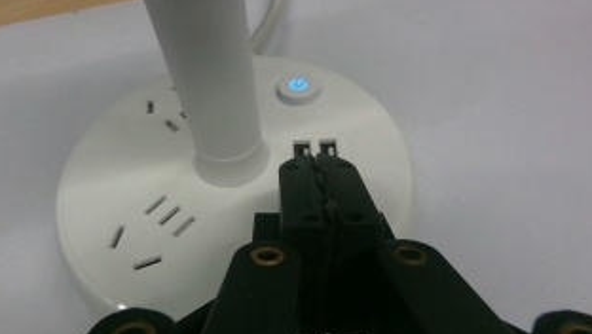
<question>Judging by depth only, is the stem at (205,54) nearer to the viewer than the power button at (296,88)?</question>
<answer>Yes.</answer>
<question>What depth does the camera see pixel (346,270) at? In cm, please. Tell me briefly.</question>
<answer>The depth of pixel (346,270) is 7.9 cm.</answer>
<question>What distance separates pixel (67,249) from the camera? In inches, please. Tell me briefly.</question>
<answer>The estimated depth of pixel (67,249) from the camera is 4.5 in.</answer>
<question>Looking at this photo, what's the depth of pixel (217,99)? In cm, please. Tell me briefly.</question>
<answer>Pixel (217,99) is at a depth of 10.6 cm.</answer>
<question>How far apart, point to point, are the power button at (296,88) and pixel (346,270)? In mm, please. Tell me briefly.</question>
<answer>The Euclidean distance from the power button at (296,88) to pixel (346,270) measures 90 mm.</answer>
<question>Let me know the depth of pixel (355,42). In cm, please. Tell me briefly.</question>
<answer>In this image, the depth of pixel (355,42) is roughly 22.7 cm.</answer>
